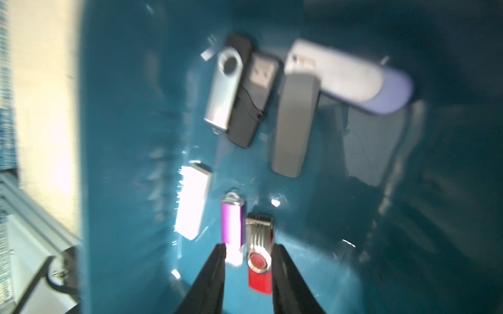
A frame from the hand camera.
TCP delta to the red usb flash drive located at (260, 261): right by 1 centimetre, down by 3 centimetres and forward by 2 centimetres
